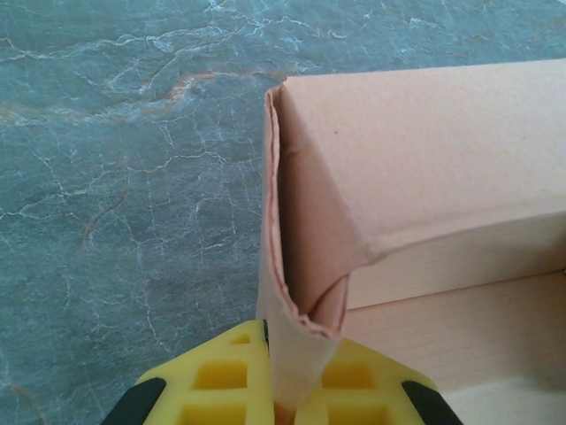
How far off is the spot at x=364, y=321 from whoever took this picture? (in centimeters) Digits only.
12.9
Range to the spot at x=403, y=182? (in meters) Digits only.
0.063
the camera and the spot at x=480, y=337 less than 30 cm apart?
Yes.
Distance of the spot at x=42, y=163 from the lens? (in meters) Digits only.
0.139
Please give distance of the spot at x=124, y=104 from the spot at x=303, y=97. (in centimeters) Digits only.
11.8
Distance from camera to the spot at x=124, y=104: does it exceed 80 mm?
Yes.
